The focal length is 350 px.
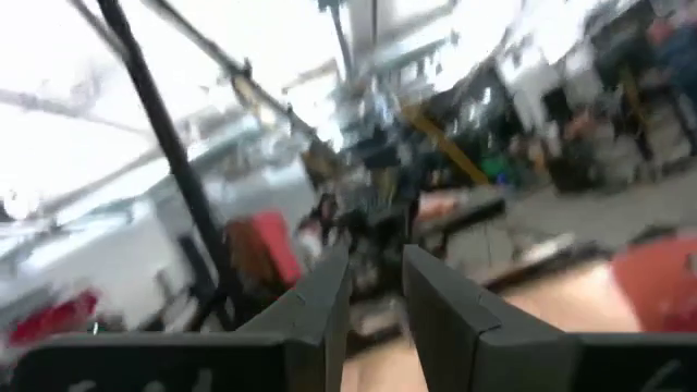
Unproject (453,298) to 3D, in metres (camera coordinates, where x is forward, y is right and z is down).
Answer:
(0.071, 0.022, 0.020)

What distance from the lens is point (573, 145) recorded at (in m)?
3.840

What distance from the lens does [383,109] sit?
445.8 centimetres

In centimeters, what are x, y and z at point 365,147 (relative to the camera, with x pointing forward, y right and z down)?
(447.0, 25.5, -65.0)

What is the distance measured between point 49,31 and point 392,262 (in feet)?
11.790

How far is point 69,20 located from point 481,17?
4103mm

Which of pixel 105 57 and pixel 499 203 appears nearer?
pixel 499 203

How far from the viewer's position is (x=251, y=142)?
4.430 meters

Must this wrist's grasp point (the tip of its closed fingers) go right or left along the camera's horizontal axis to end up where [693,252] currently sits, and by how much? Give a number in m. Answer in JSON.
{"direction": "right", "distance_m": 0.359}

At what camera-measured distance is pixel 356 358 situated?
72.4cm

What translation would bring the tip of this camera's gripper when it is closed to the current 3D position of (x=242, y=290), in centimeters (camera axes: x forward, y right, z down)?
(64.4, -23.0, 17.6)

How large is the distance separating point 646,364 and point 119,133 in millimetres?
4887

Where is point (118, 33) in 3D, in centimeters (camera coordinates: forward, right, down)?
(70.2, -45.5, -33.3)

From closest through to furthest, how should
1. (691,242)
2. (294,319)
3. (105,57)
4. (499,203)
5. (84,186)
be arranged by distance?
(294,319)
(691,242)
(499,203)
(105,57)
(84,186)

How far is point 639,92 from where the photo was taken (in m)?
3.431

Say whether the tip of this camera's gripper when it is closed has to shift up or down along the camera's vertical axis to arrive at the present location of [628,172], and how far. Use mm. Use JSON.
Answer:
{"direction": "up", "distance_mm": 287}

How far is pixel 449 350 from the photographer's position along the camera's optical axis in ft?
0.230

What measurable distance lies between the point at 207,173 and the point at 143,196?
30.61 inches

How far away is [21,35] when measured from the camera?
2711mm

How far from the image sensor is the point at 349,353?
29.73 inches

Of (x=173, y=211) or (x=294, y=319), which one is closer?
(x=294, y=319)

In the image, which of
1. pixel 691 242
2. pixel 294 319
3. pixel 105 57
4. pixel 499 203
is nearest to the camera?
pixel 294 319

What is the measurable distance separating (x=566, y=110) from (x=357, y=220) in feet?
13.559

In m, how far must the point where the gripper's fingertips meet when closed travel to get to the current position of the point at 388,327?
0.723

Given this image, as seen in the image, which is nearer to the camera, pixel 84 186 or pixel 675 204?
pixel 675 204

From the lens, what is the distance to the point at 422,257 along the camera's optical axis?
9.4 cm

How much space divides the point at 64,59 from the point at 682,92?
5.561 metres
